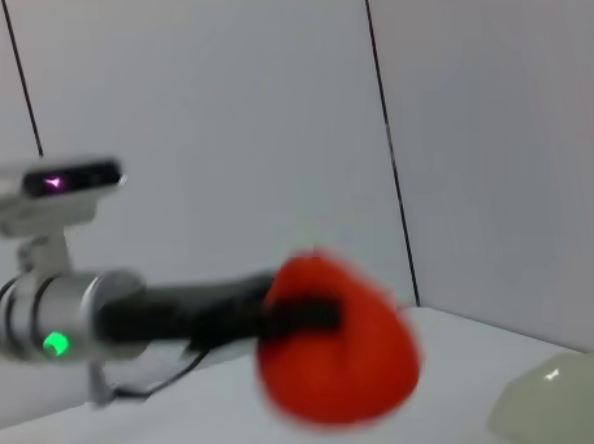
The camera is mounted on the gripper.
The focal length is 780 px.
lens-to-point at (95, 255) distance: 33 inches
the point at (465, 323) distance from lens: 35 inches
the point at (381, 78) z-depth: 37 inches
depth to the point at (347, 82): 37 inches
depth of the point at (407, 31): 35 inches
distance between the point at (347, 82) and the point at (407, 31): 4 inches
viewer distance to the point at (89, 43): 32 inches
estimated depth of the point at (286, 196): 36 inches
